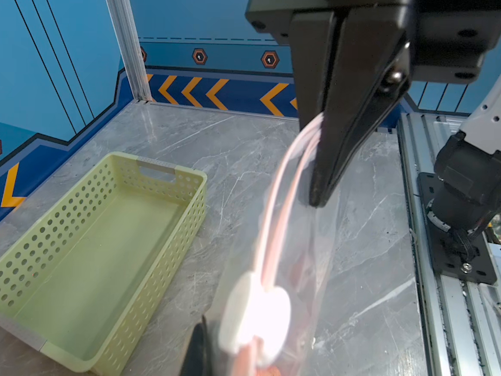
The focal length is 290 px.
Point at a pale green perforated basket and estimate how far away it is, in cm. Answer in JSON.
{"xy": [72, 290], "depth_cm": 43.5}
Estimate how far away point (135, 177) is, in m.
0.55
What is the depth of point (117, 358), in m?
0.34
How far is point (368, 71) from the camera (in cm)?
11.5
